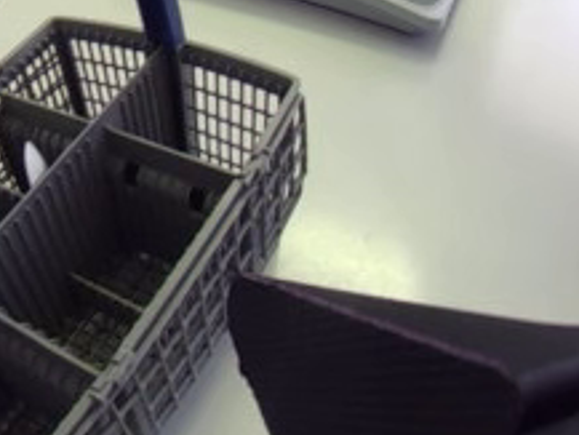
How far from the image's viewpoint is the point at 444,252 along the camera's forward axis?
14.51 inches

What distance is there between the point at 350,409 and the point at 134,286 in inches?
9.58

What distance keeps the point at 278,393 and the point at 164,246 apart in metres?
0.21

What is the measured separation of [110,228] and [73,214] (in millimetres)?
35

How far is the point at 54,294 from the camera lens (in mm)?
268

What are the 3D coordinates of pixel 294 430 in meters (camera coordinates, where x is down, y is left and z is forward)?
(0.033, -0.003, 0.093)

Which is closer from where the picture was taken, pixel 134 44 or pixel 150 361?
pixel 150 361

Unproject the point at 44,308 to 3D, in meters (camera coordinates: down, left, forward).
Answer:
(0.044, 0.111, 0.261)

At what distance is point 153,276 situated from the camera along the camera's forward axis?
309 millimetres

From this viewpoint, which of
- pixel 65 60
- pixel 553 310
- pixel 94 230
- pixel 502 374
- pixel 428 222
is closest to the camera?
pixel 502 374

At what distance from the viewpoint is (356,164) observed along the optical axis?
1.338 ft

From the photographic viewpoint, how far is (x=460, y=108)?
44.4 cm

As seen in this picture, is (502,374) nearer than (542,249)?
Yes

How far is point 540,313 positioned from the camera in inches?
13.58

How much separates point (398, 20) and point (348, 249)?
0.22 metres

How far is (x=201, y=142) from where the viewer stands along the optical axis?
13.12 inches

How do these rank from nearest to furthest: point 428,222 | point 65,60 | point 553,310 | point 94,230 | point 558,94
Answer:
1. point 94,230
2. point 65,60
3. point 553,310
4. point 428,222
5. point 558,94

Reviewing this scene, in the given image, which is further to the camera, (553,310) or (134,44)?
(553,310)

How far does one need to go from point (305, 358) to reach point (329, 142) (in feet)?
1.11

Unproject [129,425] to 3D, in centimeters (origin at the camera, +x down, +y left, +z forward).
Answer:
(8.0, 5.5, 21.7)

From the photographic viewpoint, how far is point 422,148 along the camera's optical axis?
16.48 inches

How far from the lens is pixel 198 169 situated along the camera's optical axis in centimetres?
25.4

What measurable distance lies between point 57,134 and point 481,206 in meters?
0.27
